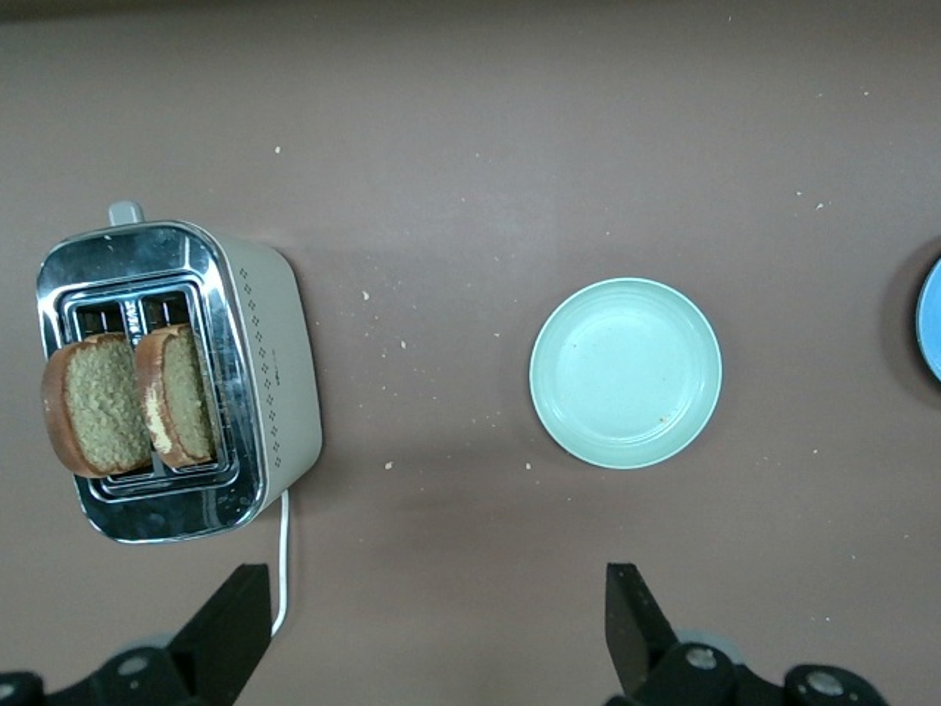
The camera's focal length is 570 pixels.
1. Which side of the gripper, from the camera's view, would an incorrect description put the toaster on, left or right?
Right
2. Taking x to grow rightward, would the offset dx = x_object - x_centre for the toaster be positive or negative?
Negative
